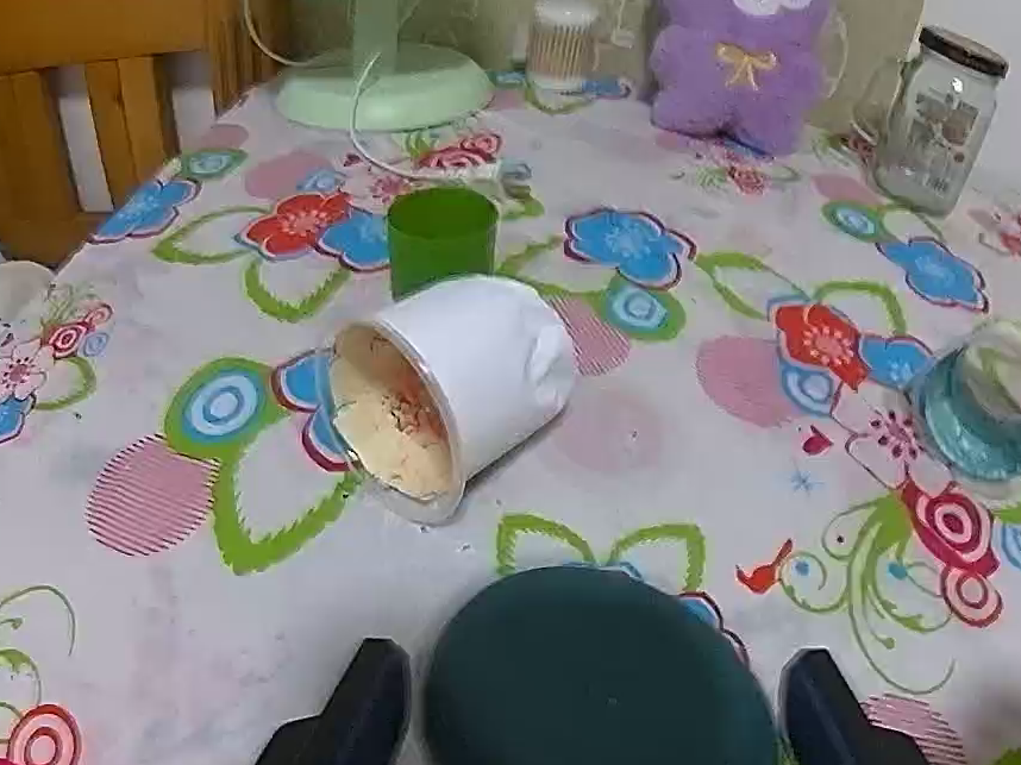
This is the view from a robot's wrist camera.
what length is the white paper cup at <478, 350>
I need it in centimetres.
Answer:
I'd put the white paper cup at <478, 350> at 9.5 cm.
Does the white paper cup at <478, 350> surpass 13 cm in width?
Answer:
Nope
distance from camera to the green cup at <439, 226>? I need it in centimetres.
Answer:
I'd estimate 34.1 cm.
